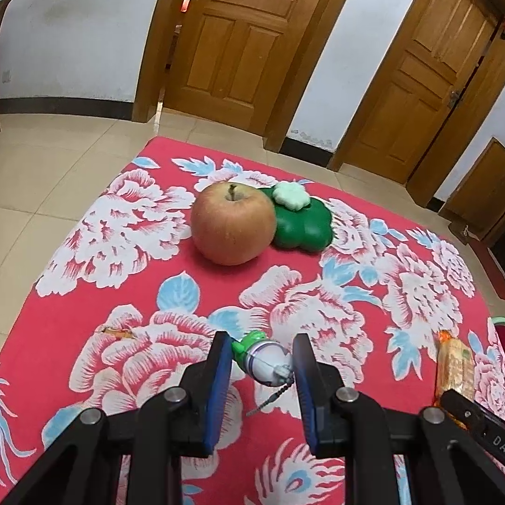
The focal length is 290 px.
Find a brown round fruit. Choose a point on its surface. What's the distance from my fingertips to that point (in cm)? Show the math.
Where the fingertips would meet: at (264, 342), depth ≈ 13.1 cm
Brown round fruit: at (234, 218), depth ≈ 20.2 cm
Ahead = object depth − fingertip depth = 20.2 − 13.1 = 7.1 cm
Right of the fingertips ≈ -2.2 cm
Down from the fingertips ≈ -6.9 cm
Distance = √(ahead² + right² + down²) = √(7.1² + (-2.2)² + (-6.9)²) = 10.1 cm
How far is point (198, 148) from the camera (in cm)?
36.9
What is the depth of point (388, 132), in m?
1.89
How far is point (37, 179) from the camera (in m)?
0.95
